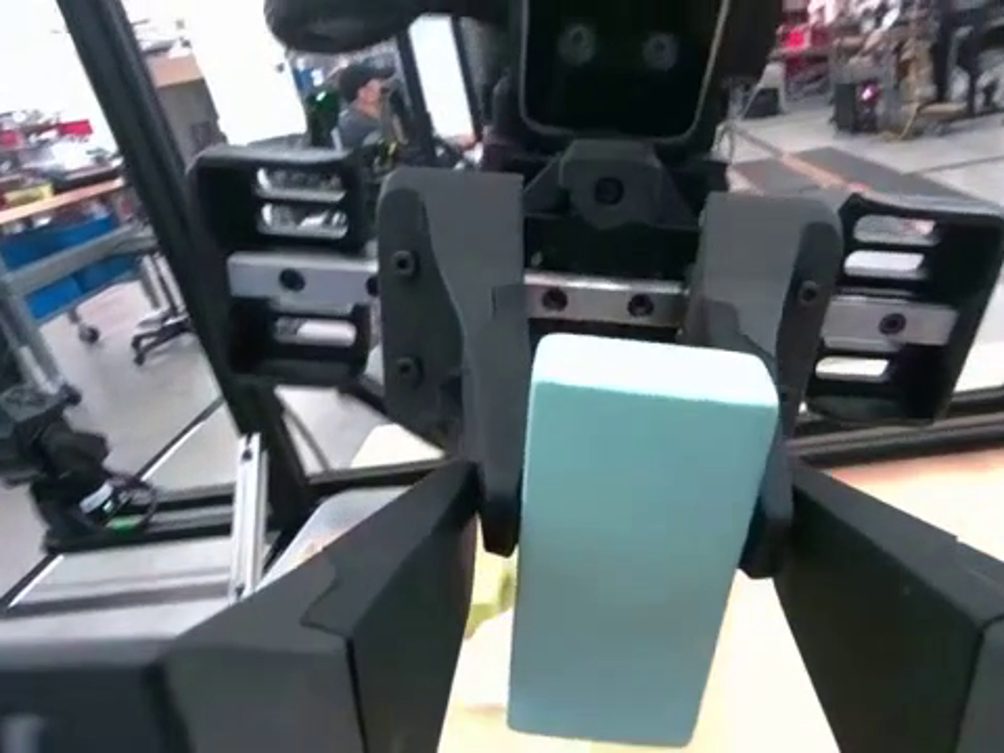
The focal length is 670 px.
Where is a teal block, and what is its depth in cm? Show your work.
Pixel: (651, 415)
Edge pixels: (522, 531), (739, 553)
Span in the image = sqrt((739 - 522)^2 + (553 - 531)^2) = 218 px
Physical span ≈ 2.8 cm
Distance = focal length * physical span / span in the image = 670 * 2.8 / 218 = 8.6 cm
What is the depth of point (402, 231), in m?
0.139
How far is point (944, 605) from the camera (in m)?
0.062
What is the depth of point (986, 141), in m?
4.915
